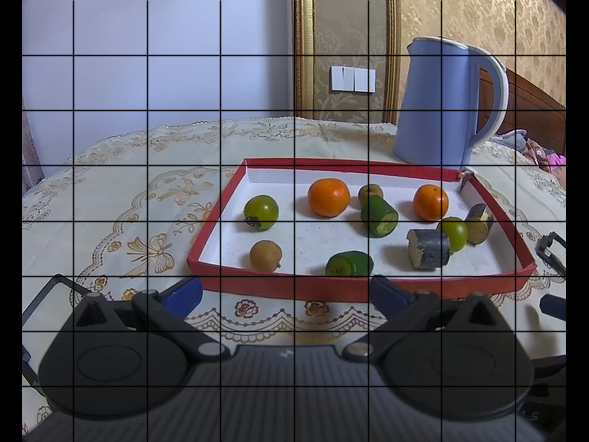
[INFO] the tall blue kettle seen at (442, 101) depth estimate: 31.7 cm
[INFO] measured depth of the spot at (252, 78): 83.6 cm
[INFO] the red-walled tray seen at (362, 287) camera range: 16.7 cm
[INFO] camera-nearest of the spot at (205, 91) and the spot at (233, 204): the spot at (233, 204)
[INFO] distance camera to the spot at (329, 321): 17.1 cm
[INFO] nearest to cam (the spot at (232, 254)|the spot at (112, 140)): the spot at (232, 254)
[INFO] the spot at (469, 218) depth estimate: 22.1 cm
